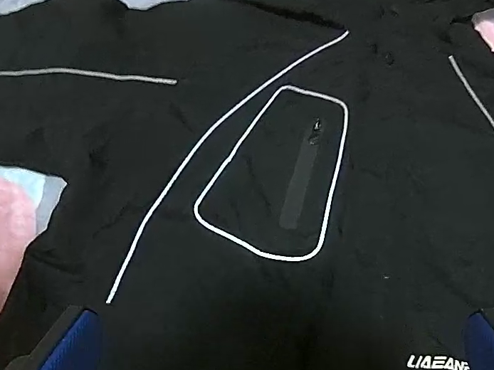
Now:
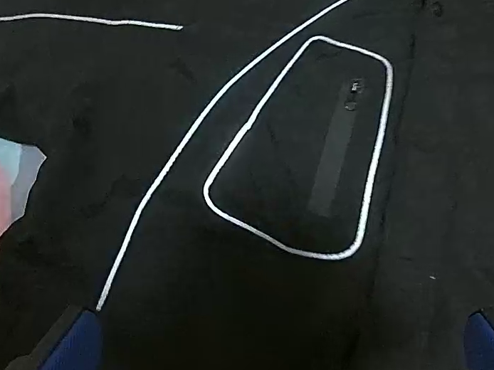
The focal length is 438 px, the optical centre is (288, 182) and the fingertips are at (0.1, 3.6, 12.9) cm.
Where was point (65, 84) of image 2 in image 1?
[82, 126]
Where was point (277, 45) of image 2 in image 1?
[253, 94]
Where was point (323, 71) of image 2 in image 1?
[291, 114]
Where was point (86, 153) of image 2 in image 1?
[100, 181]
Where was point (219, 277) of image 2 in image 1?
[206, 278]
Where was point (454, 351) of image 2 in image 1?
[410, 338]
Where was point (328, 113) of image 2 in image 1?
[296, 147]
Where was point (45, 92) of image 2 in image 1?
[65, 132]
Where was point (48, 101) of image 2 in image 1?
[67, 140]
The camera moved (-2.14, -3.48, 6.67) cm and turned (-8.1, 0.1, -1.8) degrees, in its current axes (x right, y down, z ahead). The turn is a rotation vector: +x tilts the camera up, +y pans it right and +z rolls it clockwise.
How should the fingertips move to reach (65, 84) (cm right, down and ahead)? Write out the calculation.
Match in image 1: (82, 126)
Lens distortion: too large to triangulate
Estimated depth ≈ 28.2 cm
Right of the camera ≈ -16.1 cm
Down from the camera ≈ -7.1 cm
From the fingertips = (right, down, depth) - fingertips = (-16.1, -7.1, 28.2) - (0.1, 3.6, 12.9) = (-16.2, -10.7, 15.3) cm
Would closing now pinch that exact spot? no
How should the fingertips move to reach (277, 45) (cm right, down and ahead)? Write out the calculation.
Match in image 1: (253, 94)
Lens distortion: small
With the camera's turn undone = (253, 94) rotated by (8.1, -0.1, 1.8) degrees = (255, 26)
Parallax in x = 255 - 277 = -22 px
Pixels from centre = 255 - 288 = -33 px
Depth = (focal length * move right - pixels from centre * move ahead) / parallax = (438 * (-2.14) - (-33) * 6.67) / (-22) = (-937.32 - (-220.11)) / (-22) = -717.21 / (-22) = 32.6 cm
Right of the camera ≈ -0.9 cm
Down from the camera ≈ -10.5 cm
From the fingertips = (right, down, depth) - fingertips = (-0.9, -10.5, 32.6) - (0.1, 3.6, 12.9) = (-1.0, -14.1, 19.7) cm
Would closing now pinch that exact spot? no
